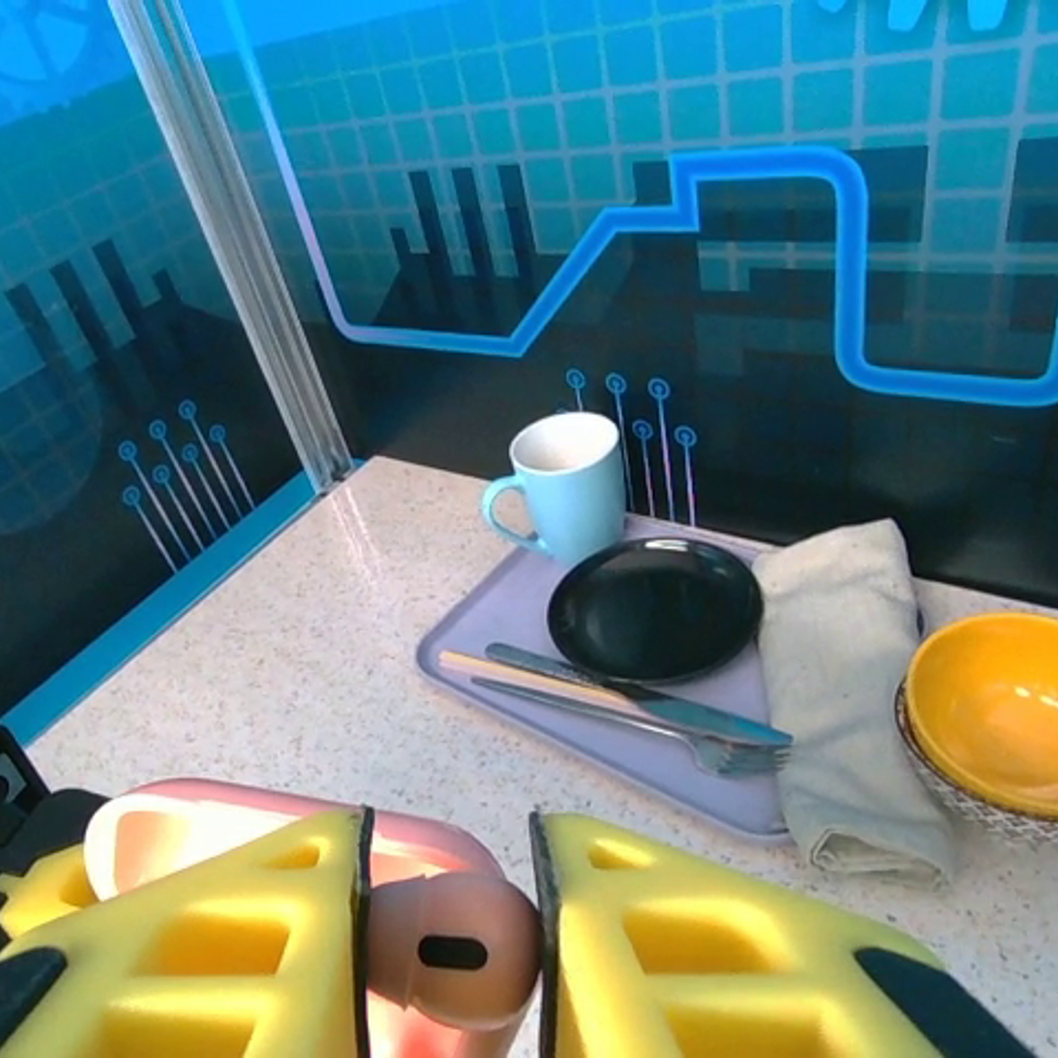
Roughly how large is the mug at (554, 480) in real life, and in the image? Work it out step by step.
True span: about 11.2 cm
Endpoints: (554, 415), (554, 556)
Span in pixels = 556 - 415 = 141 px
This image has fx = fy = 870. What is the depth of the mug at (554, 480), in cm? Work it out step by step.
Distance from the camera = focal length * true span / span in pixels = 870 * 11.2 / 141 = 69.1 cm
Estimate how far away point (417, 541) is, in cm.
79.2
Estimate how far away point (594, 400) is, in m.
0.703
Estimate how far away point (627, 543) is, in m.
0.670
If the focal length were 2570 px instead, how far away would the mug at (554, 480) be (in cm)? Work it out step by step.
Distance from the camera = focal length * true span / span in pixels = 2570 * 11.2 / 141 = 204.1 cm
